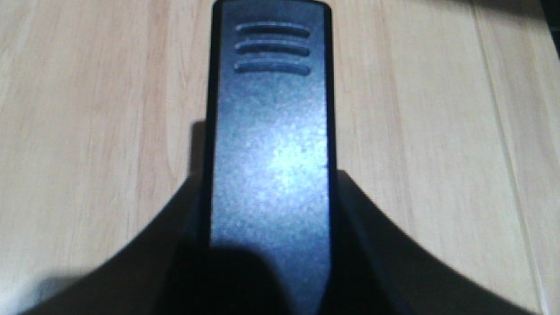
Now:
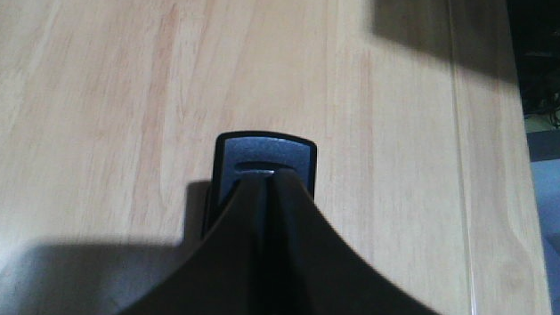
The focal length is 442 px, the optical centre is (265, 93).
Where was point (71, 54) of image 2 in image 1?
[60, 29]
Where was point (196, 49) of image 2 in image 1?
[194, 13]
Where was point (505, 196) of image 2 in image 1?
[550, 136]
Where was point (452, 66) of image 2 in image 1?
[473, 8]
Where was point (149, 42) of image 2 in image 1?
[143, 10]
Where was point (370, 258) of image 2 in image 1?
[410, 214]
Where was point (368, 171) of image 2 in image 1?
[395, 122]
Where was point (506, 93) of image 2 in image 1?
[535, 31]
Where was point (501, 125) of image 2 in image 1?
[535, 63]
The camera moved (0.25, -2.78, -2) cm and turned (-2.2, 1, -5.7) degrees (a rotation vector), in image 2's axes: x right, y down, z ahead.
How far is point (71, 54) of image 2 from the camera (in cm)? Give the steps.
In image 1: (60, 29)
Lens distortion: small
Corrected for the turn = (60, 29) rotated by (2.2, -1, 5.7) degrees = (57, -10)
Parallax in y = -10 − 54 = -64 px
Pixels from centre = -10 − 93 = -103 px
Depth = (focal length × move down − pixels from centre × move ahead) ÷ parallax = (442 × (-2.78) − (-103) × (-2)) ÷ (-64) = (-1228.76 − 206) ÷ (-64) = -1434.76 ÷ (-64) = 22.4 cm
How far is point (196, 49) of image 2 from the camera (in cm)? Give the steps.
In image 1: (194, 13)
Lens distortion: small
Corrected for the turn = (194, 13) rotated by (2.2, -1, 5.7) degrees = (195, -12)
Parallax in y = -12 − 49 = -61 px
Pixels from centre = -12 − 93 = -105 px
Depth = (focal length × move down − pixels from centre × move ahead) ÷ parallax = (442 × (-2.78) − (-105) × (-2)) ÷ (-61) = (-1228.76 − 210) ÷ (-61) = -1438.76 ÷ (-61) = 23.6 cm
